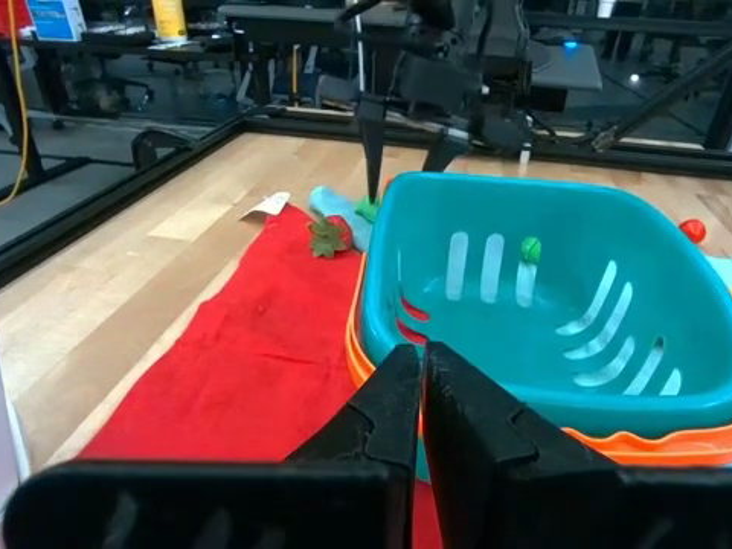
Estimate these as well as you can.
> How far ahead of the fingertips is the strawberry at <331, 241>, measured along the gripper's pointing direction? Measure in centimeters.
30.6
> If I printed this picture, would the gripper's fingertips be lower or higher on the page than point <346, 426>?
higher
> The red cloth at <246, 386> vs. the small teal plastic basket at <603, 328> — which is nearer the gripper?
red cloth
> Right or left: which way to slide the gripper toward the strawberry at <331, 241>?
left
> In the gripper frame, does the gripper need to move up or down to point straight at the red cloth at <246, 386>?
down
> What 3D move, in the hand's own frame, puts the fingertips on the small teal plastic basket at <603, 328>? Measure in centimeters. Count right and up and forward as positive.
13.7, -8.3, 19.4
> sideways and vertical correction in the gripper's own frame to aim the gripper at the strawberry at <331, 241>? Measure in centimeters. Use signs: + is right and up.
-4.8, -5.6
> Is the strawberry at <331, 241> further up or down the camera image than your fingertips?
up
